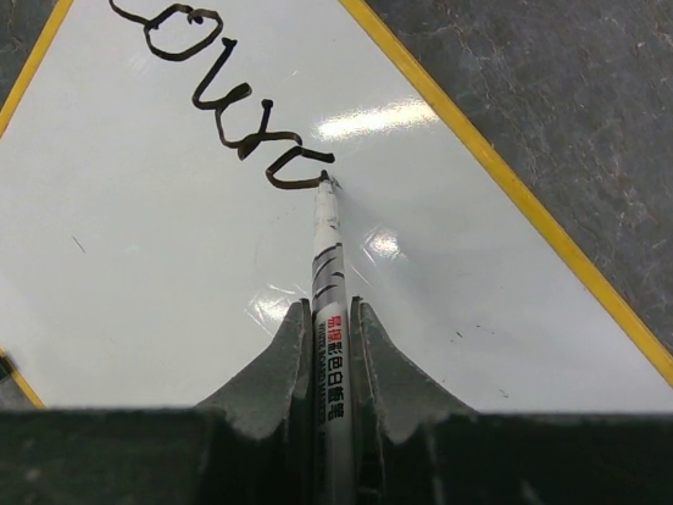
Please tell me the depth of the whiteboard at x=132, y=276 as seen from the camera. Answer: Depth: 243 millimeters.
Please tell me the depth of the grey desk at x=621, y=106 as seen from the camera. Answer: Depth: 393 millimeters.
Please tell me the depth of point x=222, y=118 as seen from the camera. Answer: Depth: 199 millimeters.
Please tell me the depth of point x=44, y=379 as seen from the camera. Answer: Depth: 294 millimeters.
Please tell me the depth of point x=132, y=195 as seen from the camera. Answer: Depth: 229 millimeters.
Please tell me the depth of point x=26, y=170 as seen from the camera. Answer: Depth: 251 millimeters.
